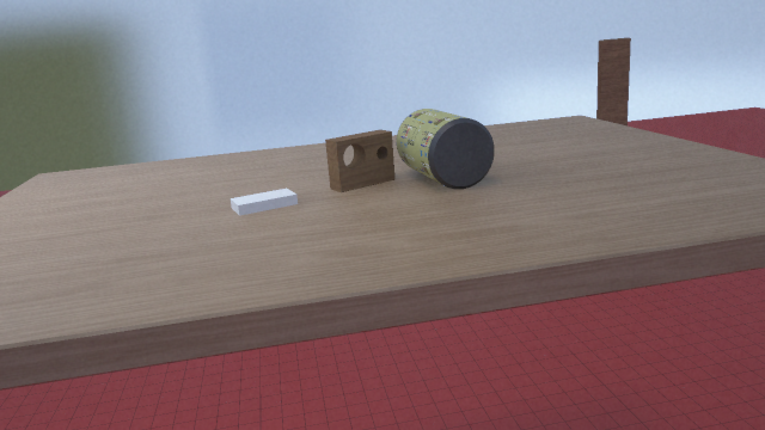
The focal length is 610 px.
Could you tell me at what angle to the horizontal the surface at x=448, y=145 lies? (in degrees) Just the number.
90
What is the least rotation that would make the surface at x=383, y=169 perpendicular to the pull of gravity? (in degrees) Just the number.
90
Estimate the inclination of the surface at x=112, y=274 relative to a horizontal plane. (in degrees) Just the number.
0
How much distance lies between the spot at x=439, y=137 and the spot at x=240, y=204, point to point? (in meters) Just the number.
0.208
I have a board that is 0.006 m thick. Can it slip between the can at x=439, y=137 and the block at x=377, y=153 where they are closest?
Yes.
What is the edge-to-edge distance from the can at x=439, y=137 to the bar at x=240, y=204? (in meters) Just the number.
0.133
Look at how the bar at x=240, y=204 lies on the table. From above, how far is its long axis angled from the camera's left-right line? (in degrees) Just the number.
27
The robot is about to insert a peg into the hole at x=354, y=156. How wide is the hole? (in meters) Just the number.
0.028
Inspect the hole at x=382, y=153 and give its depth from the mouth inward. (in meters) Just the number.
0.016
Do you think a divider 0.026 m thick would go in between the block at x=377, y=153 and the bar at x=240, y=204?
Yes.
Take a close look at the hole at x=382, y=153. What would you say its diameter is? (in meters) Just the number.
0.015
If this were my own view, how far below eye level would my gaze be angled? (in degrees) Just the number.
17
